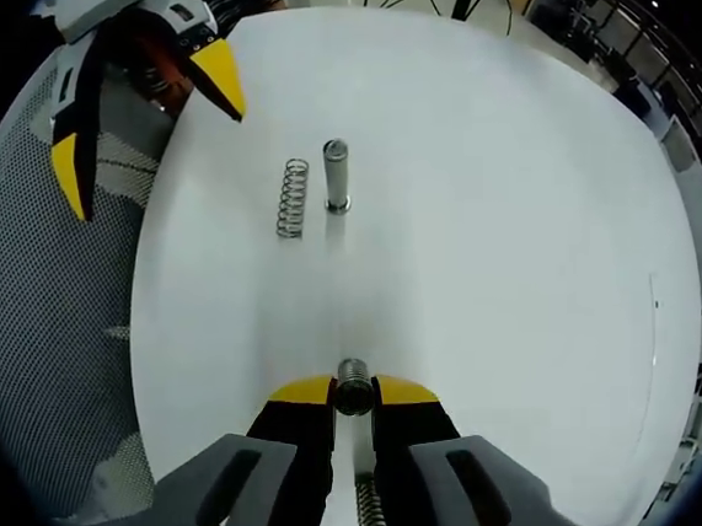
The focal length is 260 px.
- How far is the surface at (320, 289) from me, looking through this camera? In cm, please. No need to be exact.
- 15 centimeters.
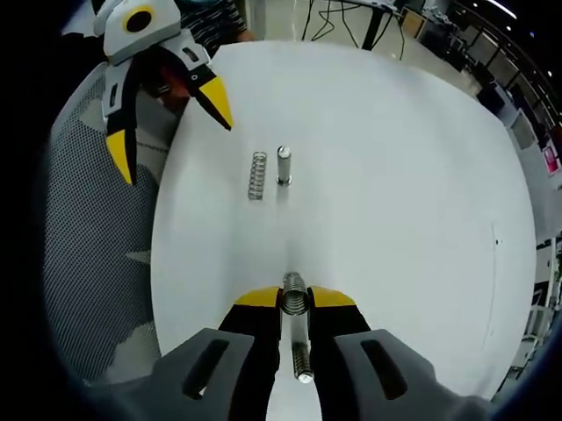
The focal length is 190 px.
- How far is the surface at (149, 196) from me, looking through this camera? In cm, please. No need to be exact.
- 21 centimeters.
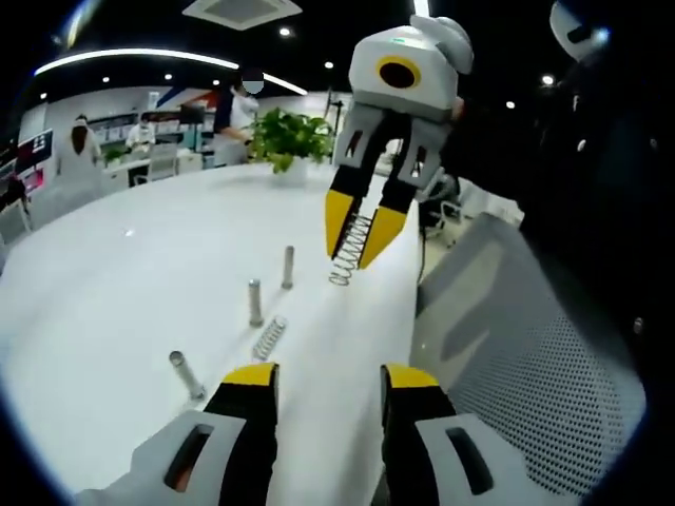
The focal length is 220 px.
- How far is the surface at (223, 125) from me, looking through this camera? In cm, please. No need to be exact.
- 120 centimeters.
